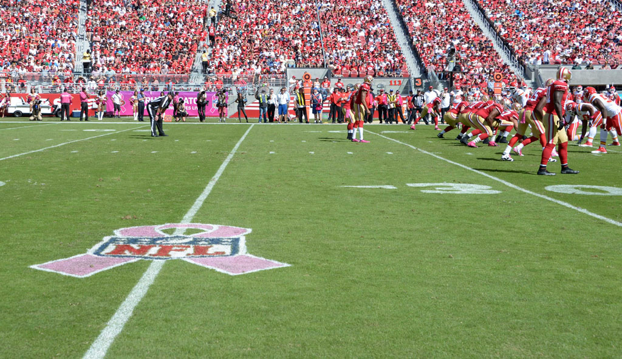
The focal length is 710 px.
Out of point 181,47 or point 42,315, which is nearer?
point 42,315

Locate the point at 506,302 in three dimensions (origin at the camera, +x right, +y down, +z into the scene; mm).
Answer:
(1279, 799, 4645)

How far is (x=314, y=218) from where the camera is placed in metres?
7.71

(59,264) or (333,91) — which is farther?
(333,91)

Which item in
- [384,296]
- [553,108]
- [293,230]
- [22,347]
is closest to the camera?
[22,347]

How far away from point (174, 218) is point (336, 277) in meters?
2.90

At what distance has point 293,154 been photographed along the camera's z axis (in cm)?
1630

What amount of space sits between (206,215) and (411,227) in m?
2.22

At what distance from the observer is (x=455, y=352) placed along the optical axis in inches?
149

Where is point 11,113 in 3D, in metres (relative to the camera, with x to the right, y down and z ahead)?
(-16.54, -3.64, 39.31)

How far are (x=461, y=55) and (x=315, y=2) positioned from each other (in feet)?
40.0

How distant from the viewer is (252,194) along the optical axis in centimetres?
956

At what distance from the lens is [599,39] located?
154 feet

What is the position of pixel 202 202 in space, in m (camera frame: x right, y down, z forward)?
(-1.34, 0.28, 8.77)

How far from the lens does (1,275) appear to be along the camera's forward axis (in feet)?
16.7

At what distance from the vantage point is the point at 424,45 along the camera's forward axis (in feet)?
155

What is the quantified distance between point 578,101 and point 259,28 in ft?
107

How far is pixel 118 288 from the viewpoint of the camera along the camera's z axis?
4.82 meters

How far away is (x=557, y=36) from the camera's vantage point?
4784 centimetres

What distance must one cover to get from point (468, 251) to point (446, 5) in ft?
160

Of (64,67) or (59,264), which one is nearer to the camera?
(59,264)

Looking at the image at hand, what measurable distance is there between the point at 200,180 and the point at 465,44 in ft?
129

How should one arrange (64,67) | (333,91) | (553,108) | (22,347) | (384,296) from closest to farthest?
(22,347)
(384,296)
(553,108)
(333,91)
(64,67)
